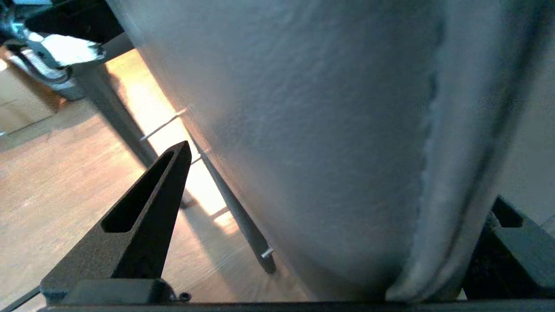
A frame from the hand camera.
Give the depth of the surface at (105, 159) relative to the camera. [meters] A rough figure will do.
1.39 meters

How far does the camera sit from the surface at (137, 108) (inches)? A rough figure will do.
60 inches

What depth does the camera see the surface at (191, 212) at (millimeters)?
955 millimeters

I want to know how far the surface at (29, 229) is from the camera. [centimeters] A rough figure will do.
122 centimeters

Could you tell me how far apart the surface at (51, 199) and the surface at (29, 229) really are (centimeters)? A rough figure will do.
15 centimeters

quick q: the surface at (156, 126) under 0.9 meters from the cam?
no

